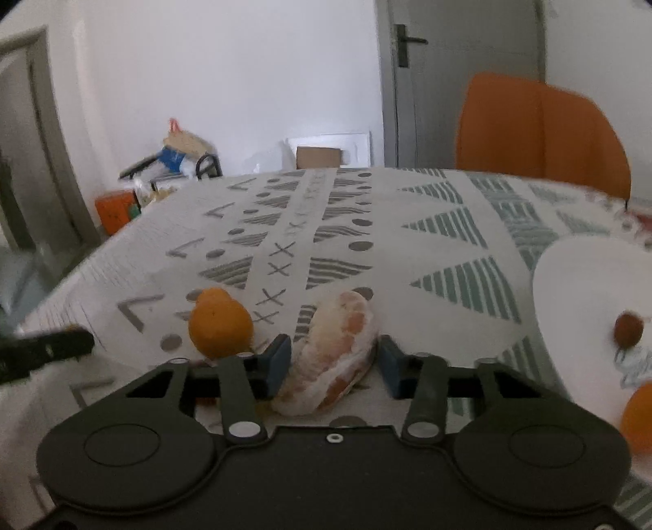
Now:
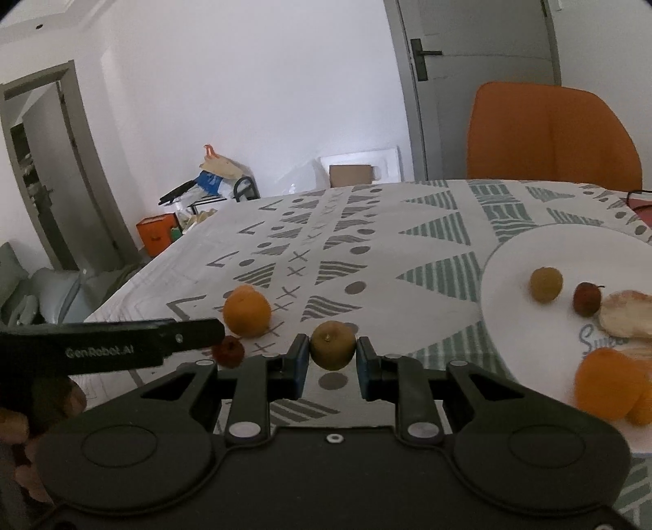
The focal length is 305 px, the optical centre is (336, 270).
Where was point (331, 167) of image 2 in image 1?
[299, 149]
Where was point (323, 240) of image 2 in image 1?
[311, 230]
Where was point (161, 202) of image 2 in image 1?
[121, 177]
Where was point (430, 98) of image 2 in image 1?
[409, 85]
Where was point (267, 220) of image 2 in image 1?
[238, 202]
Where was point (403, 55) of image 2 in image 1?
[385, 40]
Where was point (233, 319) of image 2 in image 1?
[206, 340]
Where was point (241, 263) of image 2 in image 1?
[208, 254]
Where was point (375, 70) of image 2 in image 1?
[355, 52]
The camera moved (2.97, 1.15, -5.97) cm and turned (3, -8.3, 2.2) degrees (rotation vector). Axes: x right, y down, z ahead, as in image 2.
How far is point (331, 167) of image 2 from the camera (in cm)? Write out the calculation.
Match in image 1: (299, 149)
Lens distortion: too large to triangulate
Depth by eye ≈ 165.5 cm
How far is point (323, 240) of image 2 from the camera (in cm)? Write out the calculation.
Match in image 1: (311, 230)
Lens distortion: small
With the camera's turn undone = (311, 230) rotated by (-3, 8.3, -2.2) degrees = (354, 246)
Disparity in x = 354 − 323 = 31 px
Pixels from centre = 354 − 336 = 18 px
Depth = (focal length × move right − pixels from centre × move ahead) ÷ disparity = (305 × 2.97 − 18 × (-5.97)) ÷ 31 = (905.85 − (-107.46)) ÷ 31 = 1013.31 ÷ 31 = 32.7 cm
